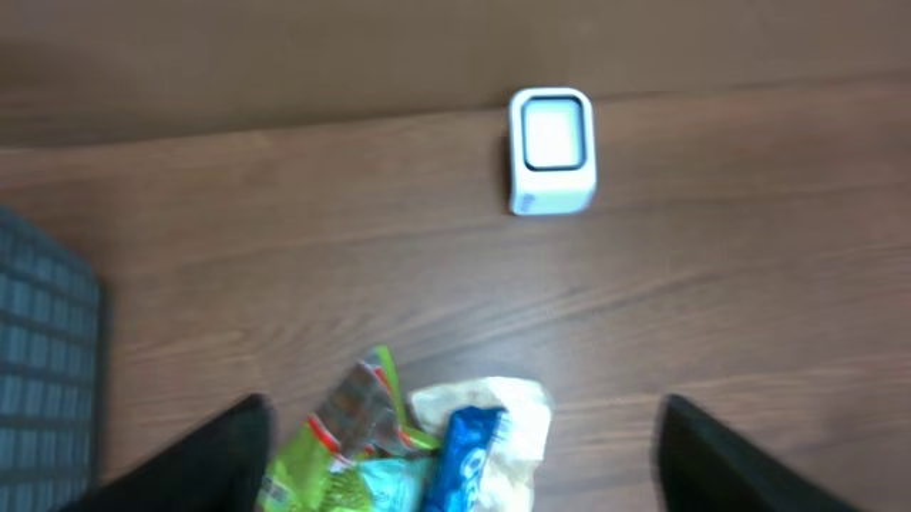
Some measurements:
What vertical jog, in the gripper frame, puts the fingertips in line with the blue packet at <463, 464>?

down 9.1 in

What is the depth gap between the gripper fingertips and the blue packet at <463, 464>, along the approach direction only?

7.1 in

